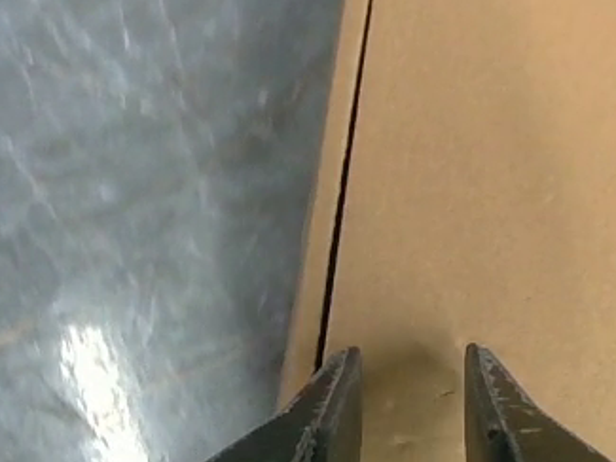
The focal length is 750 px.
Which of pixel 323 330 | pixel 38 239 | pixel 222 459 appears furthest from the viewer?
pixel 38 239

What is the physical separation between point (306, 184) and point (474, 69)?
71 mm

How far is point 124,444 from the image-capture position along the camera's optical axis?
0.692 ft

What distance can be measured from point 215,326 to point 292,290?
0.079 ft

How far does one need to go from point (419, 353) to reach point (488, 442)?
5.4cm

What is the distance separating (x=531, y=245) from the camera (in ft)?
0.514

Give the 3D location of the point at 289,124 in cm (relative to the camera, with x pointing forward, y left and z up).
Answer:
(22.3, 0.5, 3.1)

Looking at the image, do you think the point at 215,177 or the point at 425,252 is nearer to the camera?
the point at 425,252

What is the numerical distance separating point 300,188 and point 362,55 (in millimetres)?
63

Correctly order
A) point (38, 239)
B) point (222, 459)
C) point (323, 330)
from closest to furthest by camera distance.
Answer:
point (222, 459), point (323, 330), point (38, 239)

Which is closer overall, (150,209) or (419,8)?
(419,8)

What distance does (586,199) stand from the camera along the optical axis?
159 millimetres

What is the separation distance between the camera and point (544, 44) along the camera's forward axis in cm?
16.8

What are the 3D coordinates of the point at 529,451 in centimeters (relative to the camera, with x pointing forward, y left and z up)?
(8.8, -2.7, -2.7)

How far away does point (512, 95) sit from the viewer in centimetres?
16.4

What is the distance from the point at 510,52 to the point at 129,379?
134 millimetres

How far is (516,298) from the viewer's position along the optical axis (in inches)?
6.06

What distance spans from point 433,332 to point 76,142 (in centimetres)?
11.9

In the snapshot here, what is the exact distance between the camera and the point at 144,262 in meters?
0.216

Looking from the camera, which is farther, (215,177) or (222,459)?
(215,177)

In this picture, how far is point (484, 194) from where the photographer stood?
0.159m

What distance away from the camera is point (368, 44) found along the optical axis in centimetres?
16.5

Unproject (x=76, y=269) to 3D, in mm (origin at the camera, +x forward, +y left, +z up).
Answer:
(214, 62, -11)
